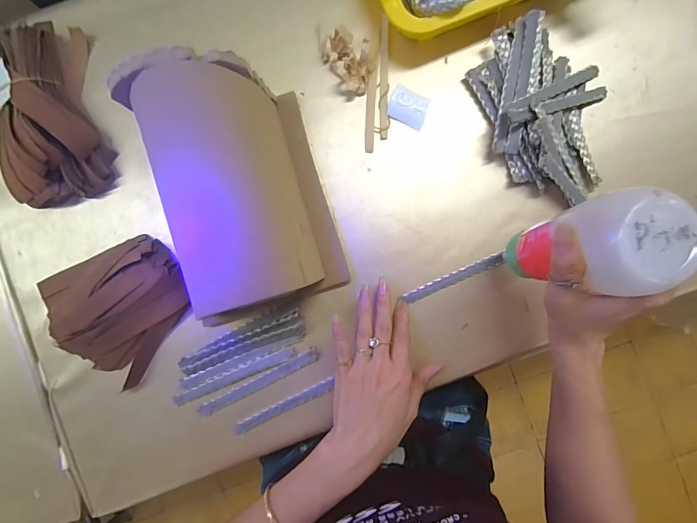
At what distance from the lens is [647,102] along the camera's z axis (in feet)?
1.160

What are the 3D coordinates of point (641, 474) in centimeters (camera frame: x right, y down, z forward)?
(91.8, 66.5, 104.0)

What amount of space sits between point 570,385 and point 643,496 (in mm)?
1233

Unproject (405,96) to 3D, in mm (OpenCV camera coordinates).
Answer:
(60, -172, 350)

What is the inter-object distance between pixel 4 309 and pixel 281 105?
0.357 metres

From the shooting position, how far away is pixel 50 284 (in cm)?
34.6

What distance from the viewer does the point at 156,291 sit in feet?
1.069

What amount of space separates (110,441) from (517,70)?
57.0 centimetres

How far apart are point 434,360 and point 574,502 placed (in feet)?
0.553

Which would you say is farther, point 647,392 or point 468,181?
point 647,392

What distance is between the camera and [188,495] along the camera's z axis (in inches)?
41.16

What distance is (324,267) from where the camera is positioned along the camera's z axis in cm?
34.4

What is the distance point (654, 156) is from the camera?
351 millimetres

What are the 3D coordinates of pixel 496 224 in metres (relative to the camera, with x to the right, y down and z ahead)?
(0.157, -0.039, 0.352)

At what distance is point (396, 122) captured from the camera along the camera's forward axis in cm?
35.8

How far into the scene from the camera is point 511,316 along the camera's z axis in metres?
0.354

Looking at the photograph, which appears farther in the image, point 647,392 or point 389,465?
point 647,392

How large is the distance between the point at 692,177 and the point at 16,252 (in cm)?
71.1

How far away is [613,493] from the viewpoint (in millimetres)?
286

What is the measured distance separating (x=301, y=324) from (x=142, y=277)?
15.9 centimetres
